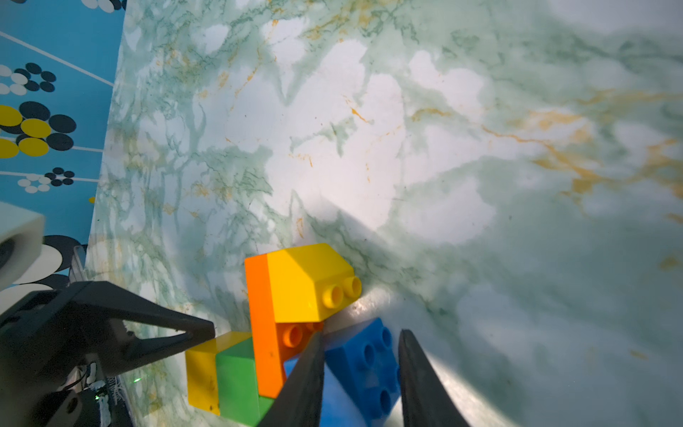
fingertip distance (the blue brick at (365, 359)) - 6 millimetres
